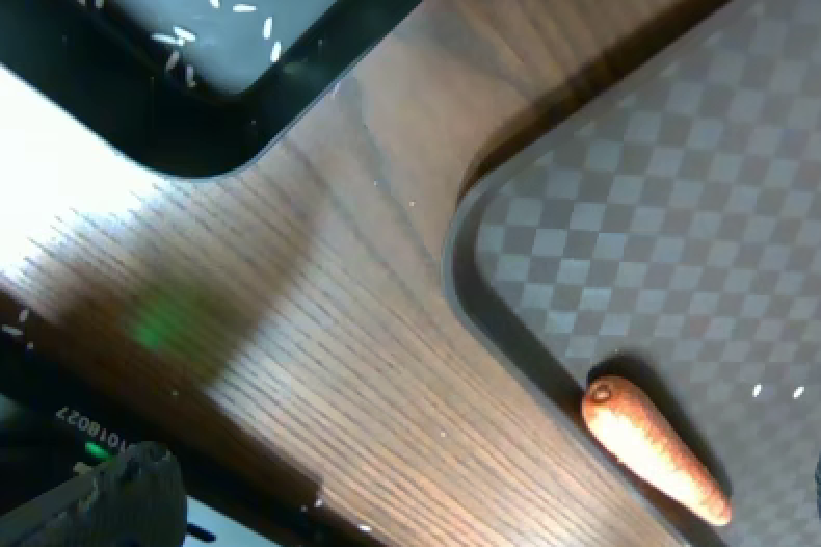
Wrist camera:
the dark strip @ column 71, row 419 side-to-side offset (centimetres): left 14.8
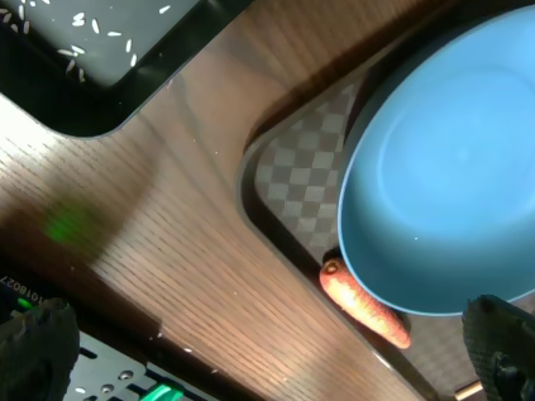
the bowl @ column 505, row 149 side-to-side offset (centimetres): right 15.9
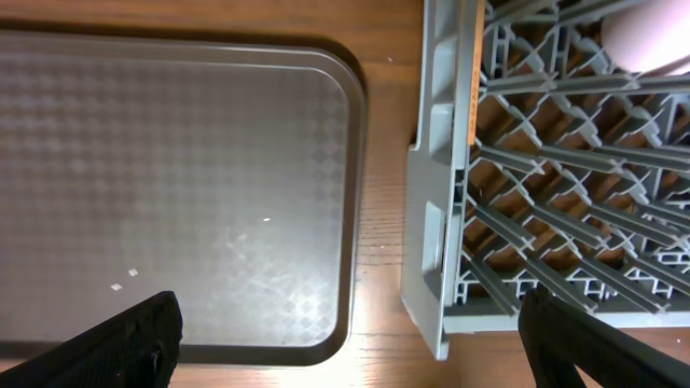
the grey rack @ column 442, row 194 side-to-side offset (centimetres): right 6.6
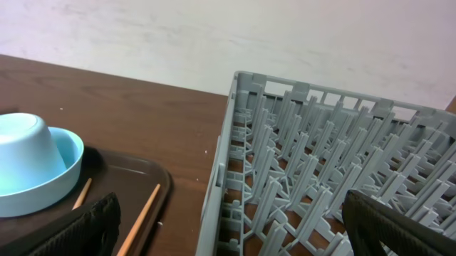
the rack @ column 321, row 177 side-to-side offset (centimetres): right 14.5
